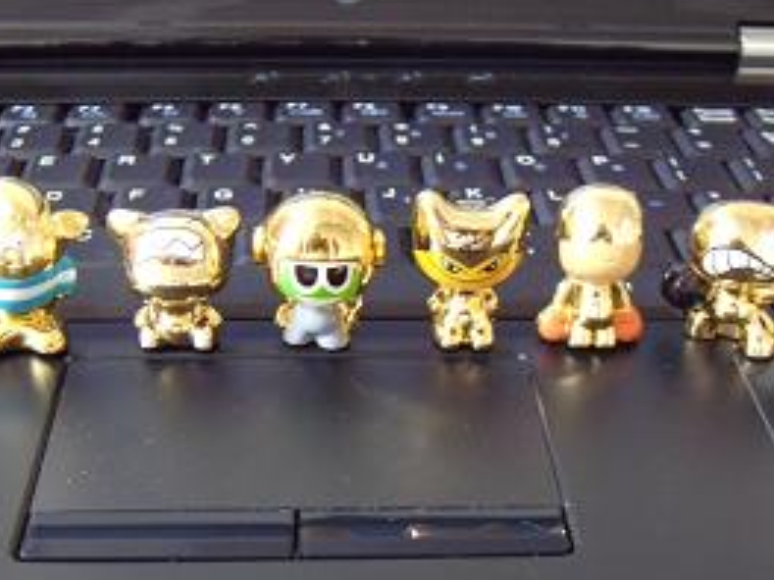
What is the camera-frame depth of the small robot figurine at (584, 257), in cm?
21.8
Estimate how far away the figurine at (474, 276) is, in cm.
22.1
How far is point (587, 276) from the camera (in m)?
0.209
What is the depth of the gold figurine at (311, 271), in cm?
22.1
